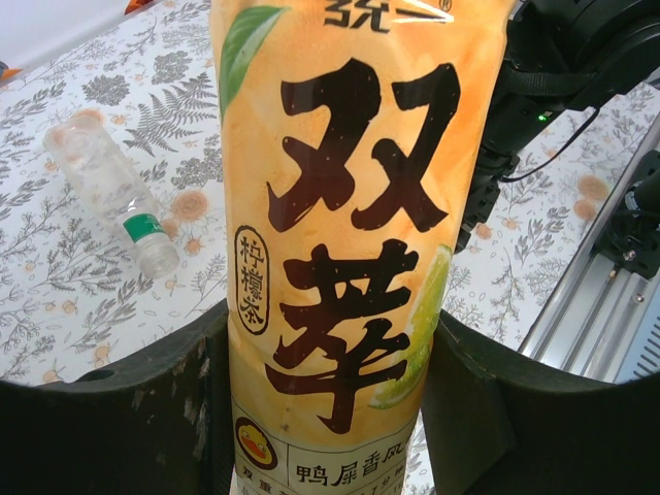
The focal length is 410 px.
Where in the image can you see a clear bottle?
[106, 186]

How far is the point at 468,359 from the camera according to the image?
8.9cm

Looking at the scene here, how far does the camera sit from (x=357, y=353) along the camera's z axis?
90mm

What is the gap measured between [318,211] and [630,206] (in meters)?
0.563

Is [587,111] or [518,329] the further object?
[587,111]

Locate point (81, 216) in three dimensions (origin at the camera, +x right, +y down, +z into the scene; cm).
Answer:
(-27.7, -3.7, 45.5)

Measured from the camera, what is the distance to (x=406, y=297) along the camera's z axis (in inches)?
3.46

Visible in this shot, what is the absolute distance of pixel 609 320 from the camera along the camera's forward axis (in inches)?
17.29

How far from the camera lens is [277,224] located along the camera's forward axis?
7.9 cm

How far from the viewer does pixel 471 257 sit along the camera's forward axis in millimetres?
463

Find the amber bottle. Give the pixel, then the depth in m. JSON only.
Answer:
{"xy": [351, 206], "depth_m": 0.076}

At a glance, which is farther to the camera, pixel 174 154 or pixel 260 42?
pixel 174 154

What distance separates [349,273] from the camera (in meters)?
0.082

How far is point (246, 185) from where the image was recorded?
0.080 m

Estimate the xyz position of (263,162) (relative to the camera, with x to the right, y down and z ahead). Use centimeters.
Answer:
(-1.2, -1.6, 7.6)

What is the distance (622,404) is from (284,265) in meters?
0.058

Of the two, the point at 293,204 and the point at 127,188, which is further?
the point at 127,188

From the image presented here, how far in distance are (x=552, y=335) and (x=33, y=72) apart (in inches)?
28.98

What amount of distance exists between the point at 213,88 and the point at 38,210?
10.56 inches
